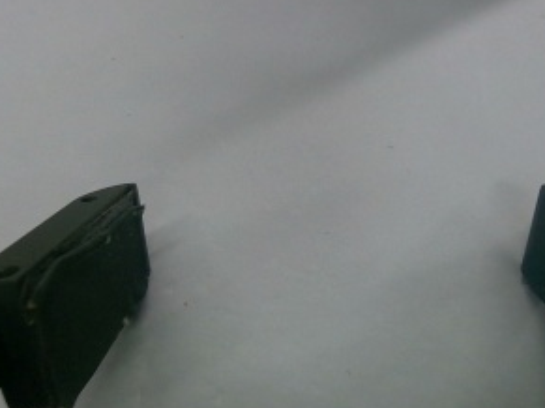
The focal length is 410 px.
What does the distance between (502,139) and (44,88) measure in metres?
0.14

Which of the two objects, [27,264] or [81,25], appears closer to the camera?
[27,264]

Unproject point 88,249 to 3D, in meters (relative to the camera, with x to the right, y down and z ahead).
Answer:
(-0.030, 0.008, 0.070)

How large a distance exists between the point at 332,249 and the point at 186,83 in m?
0.07

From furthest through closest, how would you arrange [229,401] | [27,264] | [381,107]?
1. [381,107]
2. [229,401]
3. [27,264]

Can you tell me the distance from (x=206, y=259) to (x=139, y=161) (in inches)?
1.38

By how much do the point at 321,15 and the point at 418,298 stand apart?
0.10 meters

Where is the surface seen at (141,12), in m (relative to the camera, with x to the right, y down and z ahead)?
(-0.043, -0.064, 0.139)

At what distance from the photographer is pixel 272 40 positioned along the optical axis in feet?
0.43

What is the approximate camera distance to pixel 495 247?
0.10m

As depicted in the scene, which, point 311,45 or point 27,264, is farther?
point 311,45

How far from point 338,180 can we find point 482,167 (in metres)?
0.04

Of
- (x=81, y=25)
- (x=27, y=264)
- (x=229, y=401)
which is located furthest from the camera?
(x=81, y=25)

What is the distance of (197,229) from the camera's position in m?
0.11

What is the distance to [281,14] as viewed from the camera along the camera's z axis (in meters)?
0.13

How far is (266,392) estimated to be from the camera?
0.09 m

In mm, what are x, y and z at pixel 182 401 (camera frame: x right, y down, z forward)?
(-19, 43, 90)

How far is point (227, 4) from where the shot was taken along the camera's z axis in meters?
0.14

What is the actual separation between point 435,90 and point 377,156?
1.16 inches

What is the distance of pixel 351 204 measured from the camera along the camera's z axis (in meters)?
0.10

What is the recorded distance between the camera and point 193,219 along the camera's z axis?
0.352 ft

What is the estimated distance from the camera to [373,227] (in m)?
0.10
